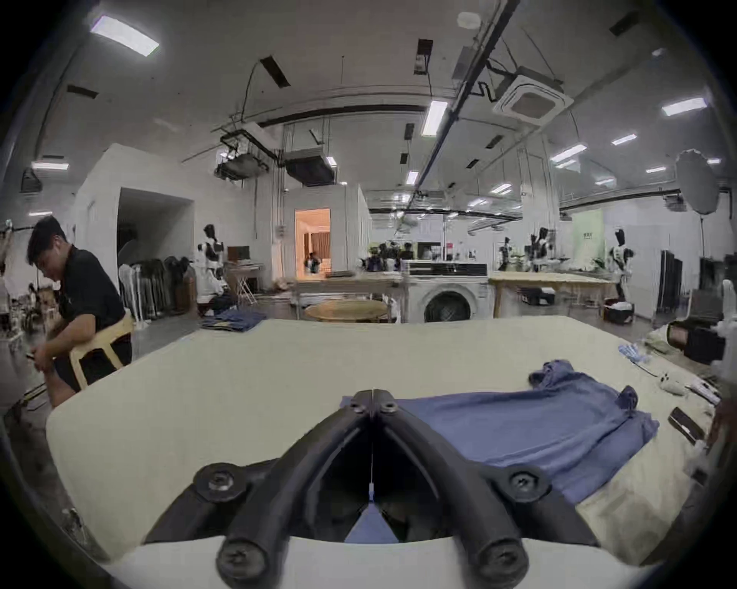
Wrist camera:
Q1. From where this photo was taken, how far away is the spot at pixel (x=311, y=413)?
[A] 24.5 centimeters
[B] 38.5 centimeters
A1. B

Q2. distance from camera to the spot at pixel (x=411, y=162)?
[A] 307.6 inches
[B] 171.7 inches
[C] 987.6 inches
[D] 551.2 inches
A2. A

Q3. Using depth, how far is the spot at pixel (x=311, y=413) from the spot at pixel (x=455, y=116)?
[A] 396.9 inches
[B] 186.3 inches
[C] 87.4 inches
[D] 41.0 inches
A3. B

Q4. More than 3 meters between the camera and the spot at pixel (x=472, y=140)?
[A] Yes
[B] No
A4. A

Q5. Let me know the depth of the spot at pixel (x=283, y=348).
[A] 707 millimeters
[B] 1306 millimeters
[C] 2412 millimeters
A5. A

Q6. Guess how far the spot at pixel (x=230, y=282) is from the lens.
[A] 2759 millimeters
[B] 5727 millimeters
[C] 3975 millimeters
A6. C

